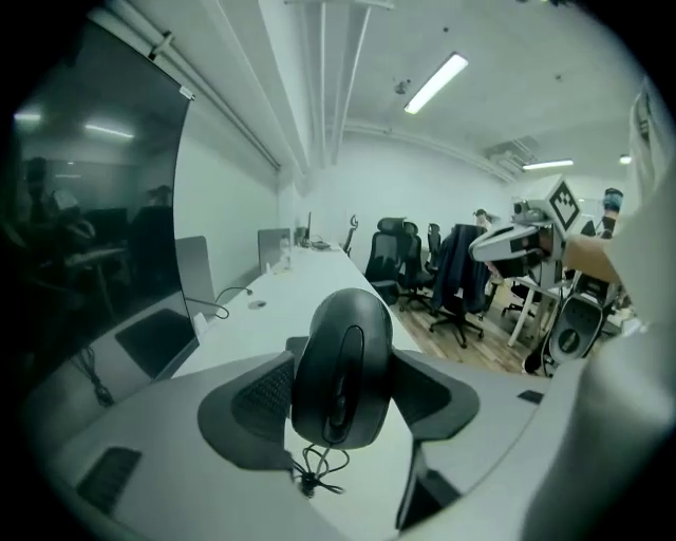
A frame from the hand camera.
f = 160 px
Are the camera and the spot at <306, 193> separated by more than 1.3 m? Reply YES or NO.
YES
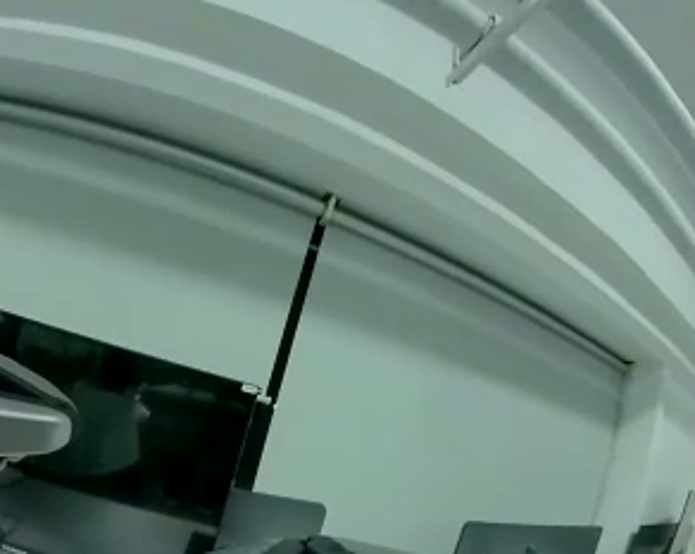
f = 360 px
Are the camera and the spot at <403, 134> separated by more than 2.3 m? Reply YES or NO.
NO
